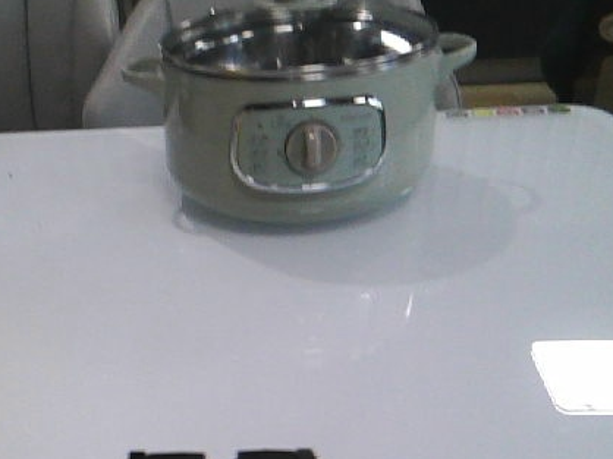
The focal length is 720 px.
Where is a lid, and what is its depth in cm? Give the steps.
Pixel: (351, 37)
Endpoints: (163, 55), (436, 29)
Size in pixels = sqrt((436 - 163)^2 + (55 - 29)^2) = 274 px
Real size: about 22.9 cm
Depth = focal length * real size / size in pixels = 720 * 22.9 / 274 = 60.2 cm
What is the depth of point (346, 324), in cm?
49.3
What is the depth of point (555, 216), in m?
0.613
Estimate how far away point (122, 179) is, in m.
0.741
